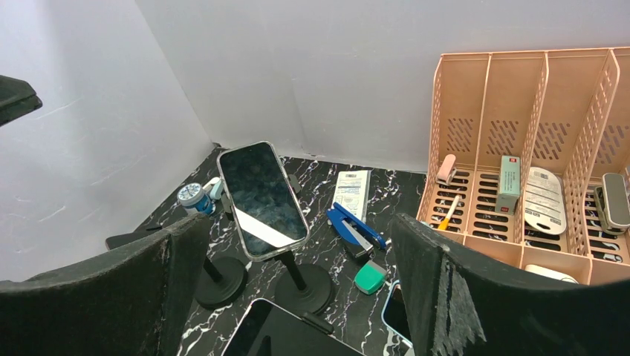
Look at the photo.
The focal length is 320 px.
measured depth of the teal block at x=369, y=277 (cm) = 57.2
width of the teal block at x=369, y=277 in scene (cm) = 5.6
